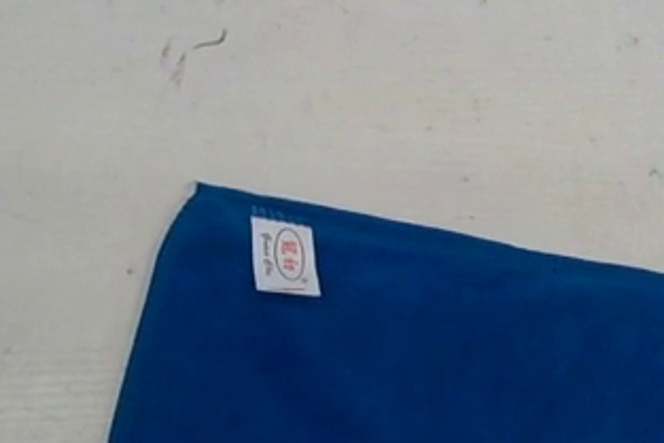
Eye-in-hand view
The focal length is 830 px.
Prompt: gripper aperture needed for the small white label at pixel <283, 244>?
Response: 1.0 inches or so.

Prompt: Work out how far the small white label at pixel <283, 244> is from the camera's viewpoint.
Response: Approximately 13.4 inches.

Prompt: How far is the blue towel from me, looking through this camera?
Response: Maybe 12.8 inches.

